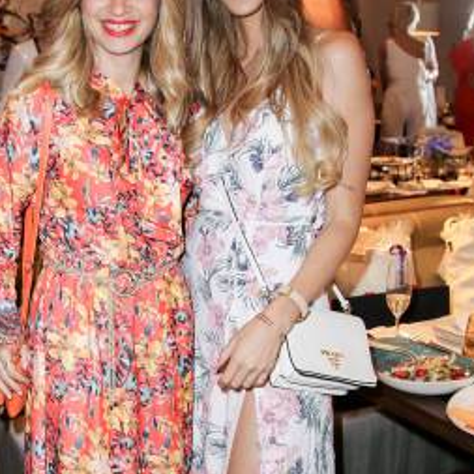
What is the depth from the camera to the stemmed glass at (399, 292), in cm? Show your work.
Opposite edges: (403, 245), (396, 330)
Actual span parallel to the image plane ≈ 23.0 cm
Apparent span = sqrt((403 - 396)^2 + (330 - 245)^2) = 85 px
Focal length ≈ 850 px
Depth = focal length * actual span / apparent span = 850 * 23.0 / 85 = 230.0 cm
